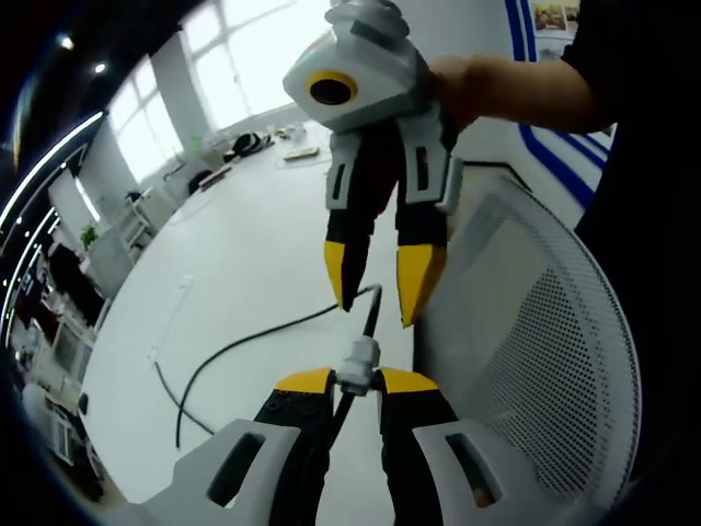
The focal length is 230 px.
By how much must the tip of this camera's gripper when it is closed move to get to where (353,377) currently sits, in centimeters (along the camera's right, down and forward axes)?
(-0.4, -0.2, -0.9)

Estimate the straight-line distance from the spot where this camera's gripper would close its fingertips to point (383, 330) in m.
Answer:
0.23

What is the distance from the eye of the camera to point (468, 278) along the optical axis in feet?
0.84

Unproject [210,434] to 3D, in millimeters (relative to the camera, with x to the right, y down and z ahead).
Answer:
(-243, 288, 254)

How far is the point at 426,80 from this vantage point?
98mm

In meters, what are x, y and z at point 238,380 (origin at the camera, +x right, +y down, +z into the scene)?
(-0.197, 0.197, 0.322)

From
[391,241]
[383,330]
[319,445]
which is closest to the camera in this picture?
[319,445]

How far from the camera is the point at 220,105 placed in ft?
6.09

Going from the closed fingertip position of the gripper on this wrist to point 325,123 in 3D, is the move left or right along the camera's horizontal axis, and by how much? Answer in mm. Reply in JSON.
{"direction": "left", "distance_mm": 22}

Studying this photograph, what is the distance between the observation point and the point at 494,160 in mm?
1939

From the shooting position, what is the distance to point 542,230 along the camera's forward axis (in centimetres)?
14.4

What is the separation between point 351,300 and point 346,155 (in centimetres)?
10.4

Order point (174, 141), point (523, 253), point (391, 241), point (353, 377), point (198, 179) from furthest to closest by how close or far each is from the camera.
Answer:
point (174, 141)
point (198, 179)
point (391, 241)
point (523, 253)
point (353, 377)

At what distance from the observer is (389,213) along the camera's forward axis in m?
0.54

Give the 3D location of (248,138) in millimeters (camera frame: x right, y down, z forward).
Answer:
(-682, -811, 1217)

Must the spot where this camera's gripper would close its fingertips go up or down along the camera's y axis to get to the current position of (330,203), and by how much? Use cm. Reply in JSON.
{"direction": "up", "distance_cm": 10.2}

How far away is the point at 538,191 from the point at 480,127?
82.8 cm

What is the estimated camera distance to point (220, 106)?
186.4 centimetres

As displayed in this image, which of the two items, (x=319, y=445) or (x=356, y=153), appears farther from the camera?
(x=356, y=153)

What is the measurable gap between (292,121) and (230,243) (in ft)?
6.55

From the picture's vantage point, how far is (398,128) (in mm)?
122

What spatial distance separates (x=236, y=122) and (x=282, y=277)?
255.8cm

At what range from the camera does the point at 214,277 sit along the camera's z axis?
51.4 centimetres

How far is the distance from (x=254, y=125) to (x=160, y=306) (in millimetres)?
2290

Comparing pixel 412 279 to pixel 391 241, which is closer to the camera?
pixel 412 279

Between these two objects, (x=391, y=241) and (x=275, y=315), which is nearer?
(x=275, y=315)

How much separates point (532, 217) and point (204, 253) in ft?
2.51
